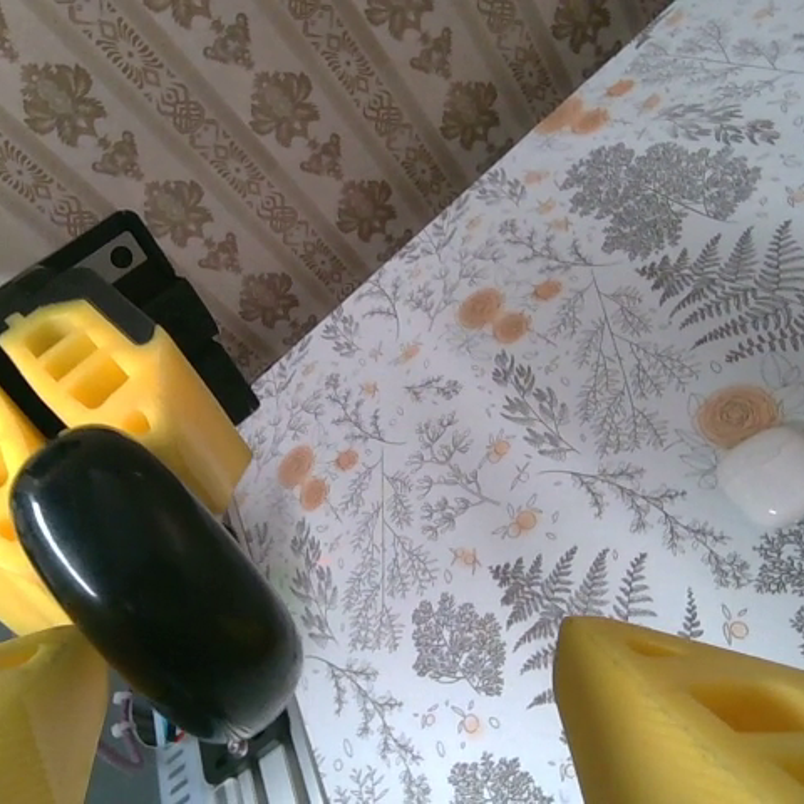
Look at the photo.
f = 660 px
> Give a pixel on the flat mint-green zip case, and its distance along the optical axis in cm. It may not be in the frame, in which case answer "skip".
skip
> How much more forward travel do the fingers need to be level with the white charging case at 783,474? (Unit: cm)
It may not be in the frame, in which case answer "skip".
19.2
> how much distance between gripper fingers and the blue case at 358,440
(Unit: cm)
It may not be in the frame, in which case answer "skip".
skip
